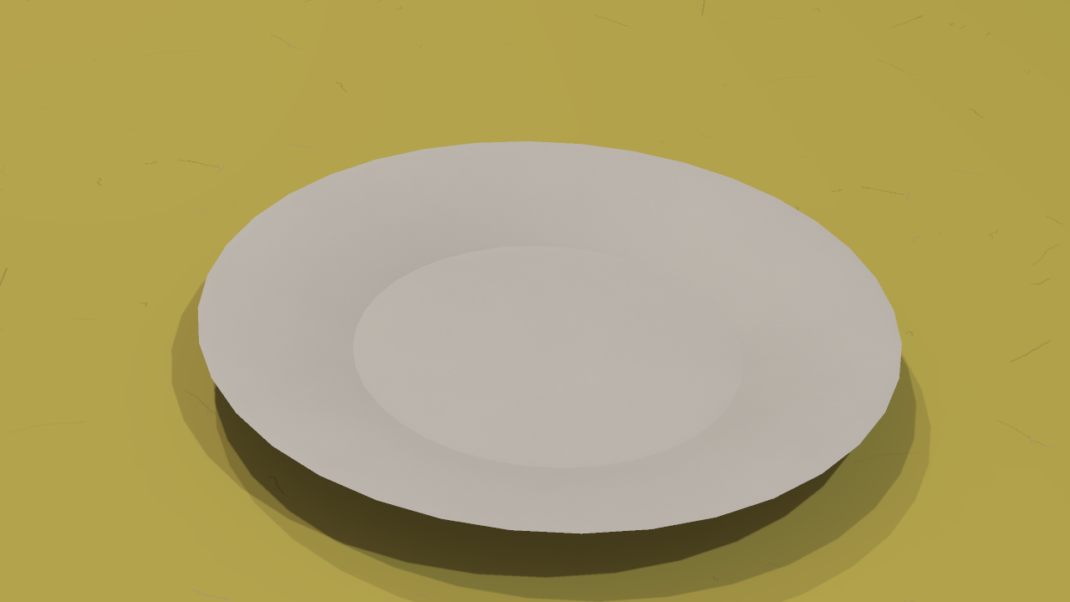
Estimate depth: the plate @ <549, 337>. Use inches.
20.1 inches
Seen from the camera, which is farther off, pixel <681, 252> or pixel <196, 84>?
Pixel <196, 84>
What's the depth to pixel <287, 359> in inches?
19.1 inches
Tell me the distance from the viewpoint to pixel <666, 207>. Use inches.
21.8 inches
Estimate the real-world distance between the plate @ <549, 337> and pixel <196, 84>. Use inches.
6.9 inches
